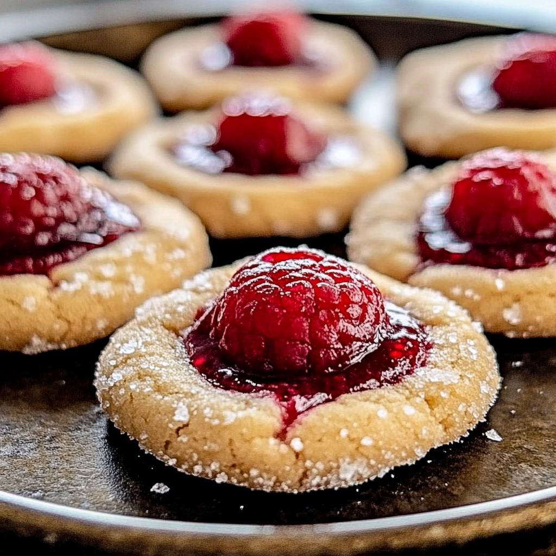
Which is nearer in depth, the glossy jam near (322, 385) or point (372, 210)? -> the glossy jam near (322, 385)
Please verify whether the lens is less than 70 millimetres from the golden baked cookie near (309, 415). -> no
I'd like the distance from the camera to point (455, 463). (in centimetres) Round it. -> 16 centimetres
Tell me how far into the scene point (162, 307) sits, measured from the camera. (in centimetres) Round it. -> 18 centimetres
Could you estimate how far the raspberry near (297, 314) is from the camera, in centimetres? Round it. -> 16 centimetres
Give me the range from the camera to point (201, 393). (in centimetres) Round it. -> 16 centimetres
